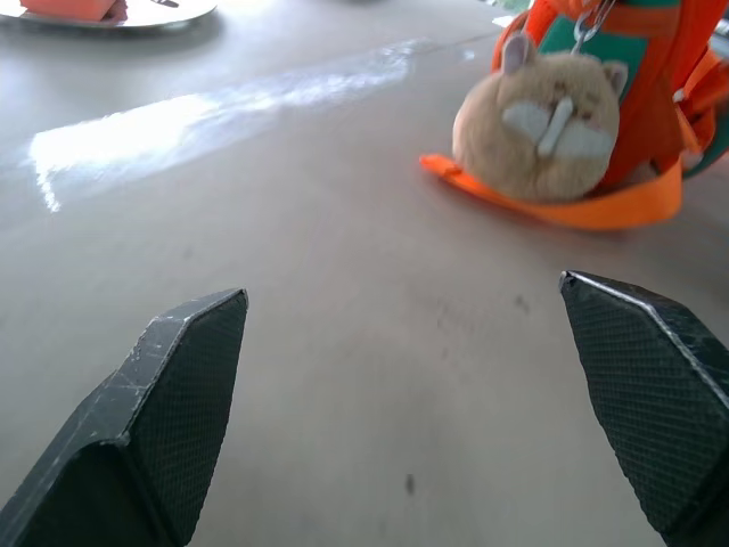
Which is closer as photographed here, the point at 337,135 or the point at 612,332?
the point at 612,332

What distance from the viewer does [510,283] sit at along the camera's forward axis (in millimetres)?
205

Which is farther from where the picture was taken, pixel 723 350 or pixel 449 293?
pixel 449 293

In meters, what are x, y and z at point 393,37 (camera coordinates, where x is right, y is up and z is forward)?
(0.029, 0.241, 0.452)

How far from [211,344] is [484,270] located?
0.502ft

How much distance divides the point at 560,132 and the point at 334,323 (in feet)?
0.460

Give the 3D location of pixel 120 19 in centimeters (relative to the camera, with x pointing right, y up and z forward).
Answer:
(-17.4, 18.2, 31.5)

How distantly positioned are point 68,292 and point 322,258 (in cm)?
9.4

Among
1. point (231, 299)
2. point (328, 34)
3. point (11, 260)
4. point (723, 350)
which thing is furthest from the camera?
point (328, 34)

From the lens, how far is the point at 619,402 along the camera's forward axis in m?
0.080

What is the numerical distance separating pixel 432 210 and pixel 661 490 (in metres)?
0.182

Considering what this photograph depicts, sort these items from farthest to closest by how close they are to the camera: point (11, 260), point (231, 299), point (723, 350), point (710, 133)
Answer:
point (710, 133) → point (11, 260) → point (231, 299) → point (723, 350)

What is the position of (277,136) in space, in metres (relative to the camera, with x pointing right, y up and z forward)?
(-0.051, 0.081, 0.261)

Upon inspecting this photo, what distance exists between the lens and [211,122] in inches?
10.21

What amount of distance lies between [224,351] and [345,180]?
0.546 ft

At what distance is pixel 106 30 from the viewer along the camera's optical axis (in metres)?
0.324

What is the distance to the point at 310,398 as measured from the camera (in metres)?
0.141

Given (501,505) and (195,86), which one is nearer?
(501,505)

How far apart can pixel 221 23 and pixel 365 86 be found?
0.148m

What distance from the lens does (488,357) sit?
169 mm

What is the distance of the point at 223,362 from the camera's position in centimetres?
8.7

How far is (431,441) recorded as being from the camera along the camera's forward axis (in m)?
0.139

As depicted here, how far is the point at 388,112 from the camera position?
31.3 centimetres
